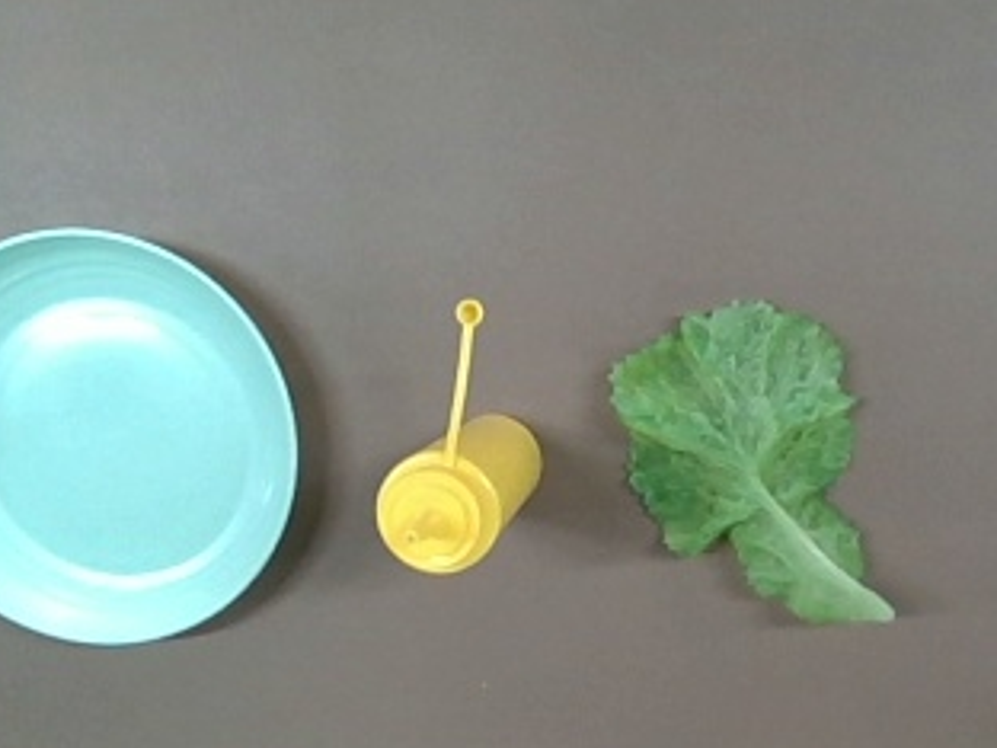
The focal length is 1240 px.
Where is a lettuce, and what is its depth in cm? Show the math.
Pixel: (736, 449)
Edges: (716, 308), (769, 598)
Size in the image = √((769 - 716)² + (598 - 308)²) = 295 px
Real size ≈ 14.1 cm
Depth = focal length × real size / size in the image = 1240 × 14.1 / 295 = 59.3 cm
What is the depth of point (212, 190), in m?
0.59
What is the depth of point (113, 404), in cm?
60.3
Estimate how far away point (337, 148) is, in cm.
58.4
